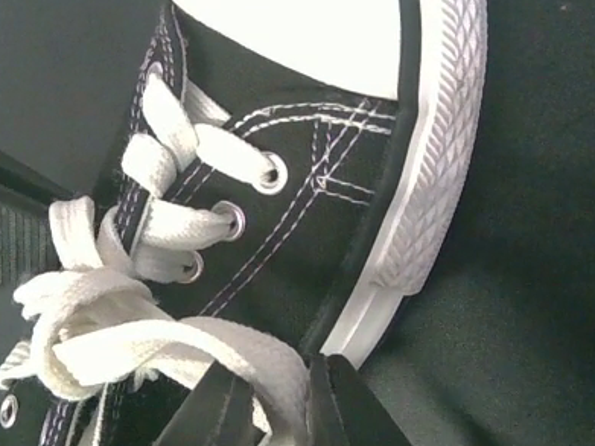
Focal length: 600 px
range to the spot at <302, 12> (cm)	13
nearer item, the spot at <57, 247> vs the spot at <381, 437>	spot at <381, 437>
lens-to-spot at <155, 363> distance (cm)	11
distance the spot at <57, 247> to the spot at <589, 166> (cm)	12
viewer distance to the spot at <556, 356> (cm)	13
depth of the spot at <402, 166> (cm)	12
